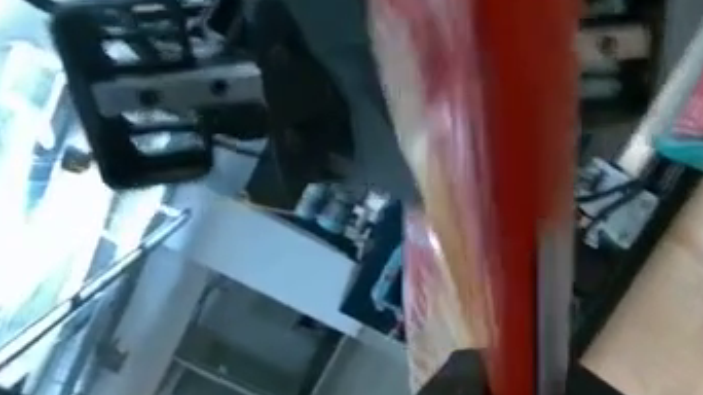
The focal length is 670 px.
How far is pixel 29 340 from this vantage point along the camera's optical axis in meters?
4.439

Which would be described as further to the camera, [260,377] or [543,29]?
[260,377]

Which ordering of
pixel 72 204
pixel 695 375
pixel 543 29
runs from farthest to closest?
pixel 72 204 > pixel 695 375 > pixel 543 29

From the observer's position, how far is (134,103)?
0.678 ft

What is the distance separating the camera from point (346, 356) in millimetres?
4718

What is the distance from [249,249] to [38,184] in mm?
1331

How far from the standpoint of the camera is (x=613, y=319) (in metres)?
0.525

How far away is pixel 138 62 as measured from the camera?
8.14 inches

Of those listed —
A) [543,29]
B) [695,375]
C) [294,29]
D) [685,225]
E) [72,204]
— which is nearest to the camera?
[543,29]

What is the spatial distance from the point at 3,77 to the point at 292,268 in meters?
2.025

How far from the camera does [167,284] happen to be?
187.06 inches

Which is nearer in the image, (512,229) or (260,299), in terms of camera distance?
(512,229)

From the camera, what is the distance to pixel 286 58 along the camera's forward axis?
0.185 meters

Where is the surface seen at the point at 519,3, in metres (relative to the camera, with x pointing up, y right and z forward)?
(0.020, 0.018, 0.069)

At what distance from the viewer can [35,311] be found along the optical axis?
4.607m

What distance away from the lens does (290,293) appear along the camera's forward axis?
4.705m

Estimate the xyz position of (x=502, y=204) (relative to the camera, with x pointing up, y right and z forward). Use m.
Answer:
(-0.001, 0.017, 0.074)

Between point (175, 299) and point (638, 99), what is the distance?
4.779 m

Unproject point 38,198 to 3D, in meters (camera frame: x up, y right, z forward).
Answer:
(-0.021, -1.904, 4.358)

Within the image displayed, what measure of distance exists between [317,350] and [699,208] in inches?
174.57

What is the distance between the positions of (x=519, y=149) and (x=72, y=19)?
15.9 cm

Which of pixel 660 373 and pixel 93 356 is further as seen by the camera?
pixel 93 356

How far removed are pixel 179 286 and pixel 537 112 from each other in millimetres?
4868
